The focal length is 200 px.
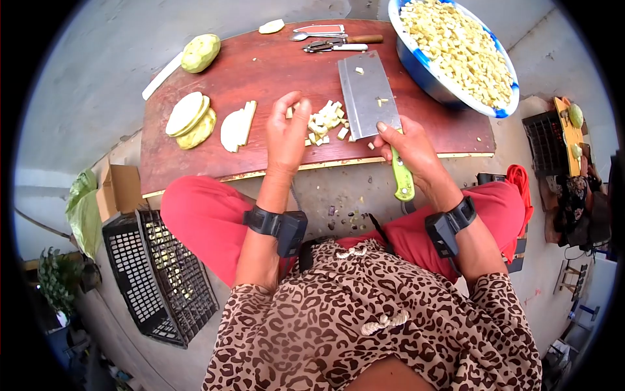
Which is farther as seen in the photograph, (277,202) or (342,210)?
(342,210)

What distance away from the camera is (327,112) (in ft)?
1.155

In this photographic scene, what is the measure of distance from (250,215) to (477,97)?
478mm

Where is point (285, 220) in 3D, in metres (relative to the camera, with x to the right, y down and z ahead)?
(-0.047, 0.026, 0.270)

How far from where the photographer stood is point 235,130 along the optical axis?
0.372m

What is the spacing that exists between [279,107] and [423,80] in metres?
0.306

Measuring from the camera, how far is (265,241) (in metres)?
0.291

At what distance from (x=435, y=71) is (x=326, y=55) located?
0.808 ft

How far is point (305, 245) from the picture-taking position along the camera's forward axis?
0.434m

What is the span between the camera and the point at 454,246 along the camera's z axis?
0.234 meters

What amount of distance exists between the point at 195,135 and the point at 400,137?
0.400 meters

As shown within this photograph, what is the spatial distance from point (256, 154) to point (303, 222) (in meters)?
0.202

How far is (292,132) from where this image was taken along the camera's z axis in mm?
257

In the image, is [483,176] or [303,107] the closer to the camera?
[303,107]

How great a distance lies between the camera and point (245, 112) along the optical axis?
36.9 centimetres

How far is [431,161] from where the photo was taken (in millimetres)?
240

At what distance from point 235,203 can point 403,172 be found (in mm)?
290

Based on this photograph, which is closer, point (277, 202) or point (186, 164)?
point (277, 202)

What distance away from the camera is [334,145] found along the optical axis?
1.253ft

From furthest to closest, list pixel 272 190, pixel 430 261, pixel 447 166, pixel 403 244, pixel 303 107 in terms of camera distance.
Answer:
pixel 447 166 > pixel 403 244 > pixel 430 261 > pixel 272 190 > pixel 303 107

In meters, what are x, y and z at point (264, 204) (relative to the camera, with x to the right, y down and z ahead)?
(-0.079, 0.005, 0.282)

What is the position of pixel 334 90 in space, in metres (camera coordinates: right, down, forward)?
(0.031, -0.234, 0.375)

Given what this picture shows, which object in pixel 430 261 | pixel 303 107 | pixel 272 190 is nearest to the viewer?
pixel 303 107
